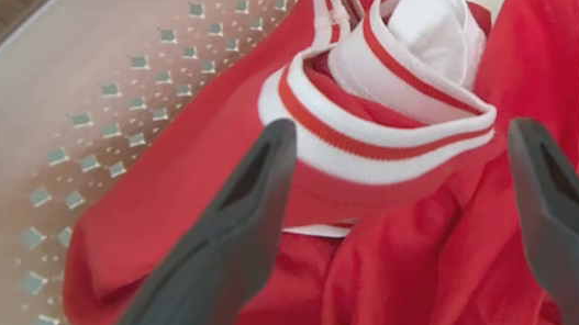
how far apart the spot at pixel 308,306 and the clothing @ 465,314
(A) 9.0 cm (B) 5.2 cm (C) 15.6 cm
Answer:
B
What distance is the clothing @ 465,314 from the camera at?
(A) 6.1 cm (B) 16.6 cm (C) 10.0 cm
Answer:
B
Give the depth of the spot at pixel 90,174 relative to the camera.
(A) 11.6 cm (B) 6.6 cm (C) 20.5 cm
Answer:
C
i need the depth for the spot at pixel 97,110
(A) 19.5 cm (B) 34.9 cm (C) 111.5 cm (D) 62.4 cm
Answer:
A
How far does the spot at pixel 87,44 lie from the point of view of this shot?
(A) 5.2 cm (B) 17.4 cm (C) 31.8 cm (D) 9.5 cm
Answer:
B
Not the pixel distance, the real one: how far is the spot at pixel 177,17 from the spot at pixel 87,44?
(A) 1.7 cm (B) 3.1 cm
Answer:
B
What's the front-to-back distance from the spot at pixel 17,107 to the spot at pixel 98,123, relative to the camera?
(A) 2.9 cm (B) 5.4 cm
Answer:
A
